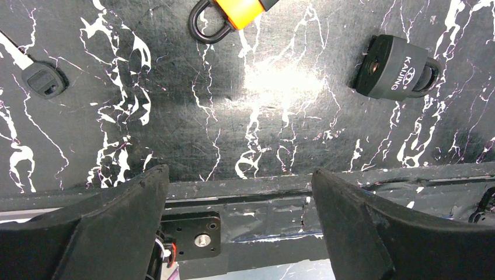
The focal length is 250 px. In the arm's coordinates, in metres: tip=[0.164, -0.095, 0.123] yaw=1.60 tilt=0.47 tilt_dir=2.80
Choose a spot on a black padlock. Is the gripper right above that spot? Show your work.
Black padlock: at (394, 73)
Spot straight below the gripper: (219, 112)
Offset right in the image ≈ 0.159 m
Offset up in the image ≈ 0.039 m
Image right, in the arm's axes = (cos(yaw), sin(yaw)) = (cos(1.60), sin(1.60)) = (-0.029, 1.000)
Image up, in the arm's axes = (-sin(yaw), cos(yaw)) = (-1.000, -0.029)
Move = offset right × image right + offset up × image up = 0.159 × (-0.029, 1.000) + 0.039 × (-1.000, -0.029) = (-0.044, 0.158) m
New position = tip + move = (0.164, -0.095) + (-0.044, 0.158) = (0.120, 0.063) m
Distance to move = √((-0.044)² + 0.158²) = 0.164 m
Lined up (within 0.02 m)? 0.164 ≥ 0.02, so no
